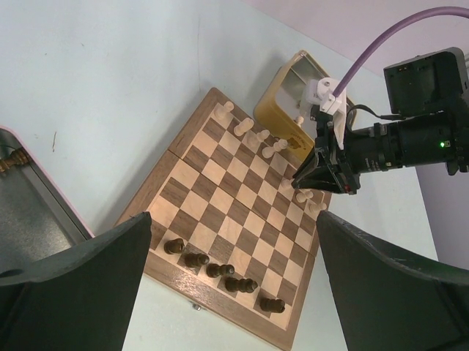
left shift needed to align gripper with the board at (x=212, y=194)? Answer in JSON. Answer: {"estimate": true}
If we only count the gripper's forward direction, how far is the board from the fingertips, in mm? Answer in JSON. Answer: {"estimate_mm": 149}
